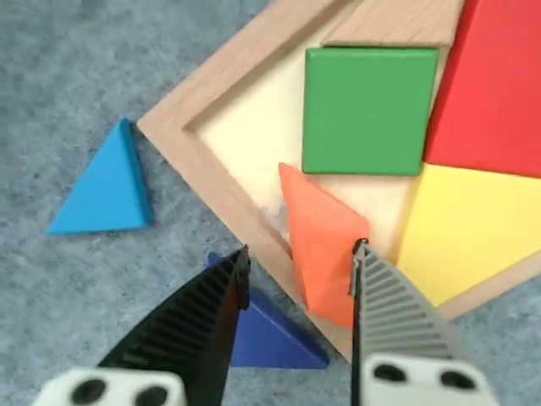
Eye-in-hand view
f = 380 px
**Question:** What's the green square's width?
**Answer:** I'd estimate 0.035 m.

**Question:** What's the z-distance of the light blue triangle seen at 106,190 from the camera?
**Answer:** Approximately 0.119 m.

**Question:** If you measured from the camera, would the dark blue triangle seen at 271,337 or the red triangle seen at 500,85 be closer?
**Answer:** The red triangle, it seems.

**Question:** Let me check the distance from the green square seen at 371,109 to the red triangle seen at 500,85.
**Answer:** I'd say 0.035 m.

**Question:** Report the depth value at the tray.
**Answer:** That's 0.105 m.

